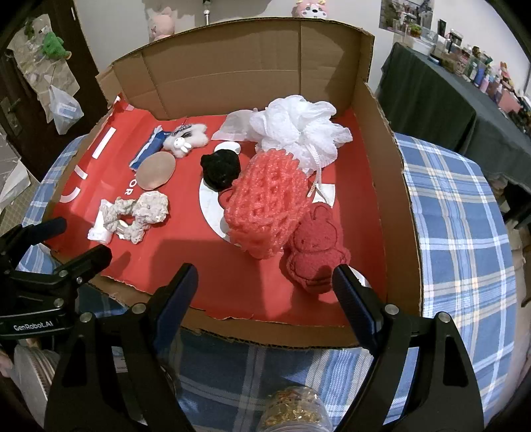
> Checking: how far is the cardboard box @ [224, 68] from my camera right now? Don't use digits.
Twenty-one centimetres.
> For the black pompom and the blue plaid cloth, which is farther from the camera?
The black pompom.
> Check whether the black pompom measures more than 6 centimetres from side to side. (yes/no)
No.
